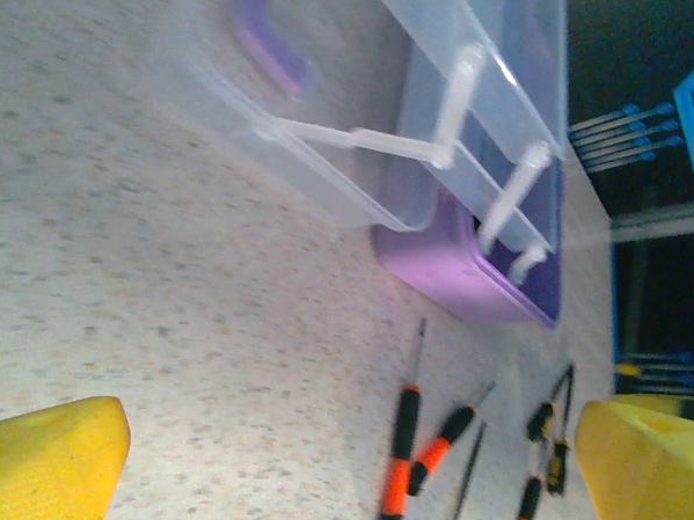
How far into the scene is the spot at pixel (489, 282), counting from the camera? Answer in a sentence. Judging by eye, the spot at pixel (489, 282) is 10.5in from the camera.
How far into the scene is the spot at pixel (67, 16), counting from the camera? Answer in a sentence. Judging by eye, the spot at pixel (67, 16) is 6.8in from the camera.
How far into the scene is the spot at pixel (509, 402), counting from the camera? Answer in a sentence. Judging by eye, the spot at pixel (509, 402) is 16.5in from the camera.
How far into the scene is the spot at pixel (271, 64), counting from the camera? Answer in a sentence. Judging by eye, the spot at pixel (271, 64) is 9.5in from the camera.
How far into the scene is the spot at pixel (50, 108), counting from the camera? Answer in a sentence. Judging by eye, the spot at pixel (50, 108) is 6.4in from the camera.
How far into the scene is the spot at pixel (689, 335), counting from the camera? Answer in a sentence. Judging by eye, the spot at pixel (689, 335) is 28.9in from the camera.
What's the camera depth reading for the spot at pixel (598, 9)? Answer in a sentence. From the lens, the spot at pixel (598, 9) is about 21.4in away.
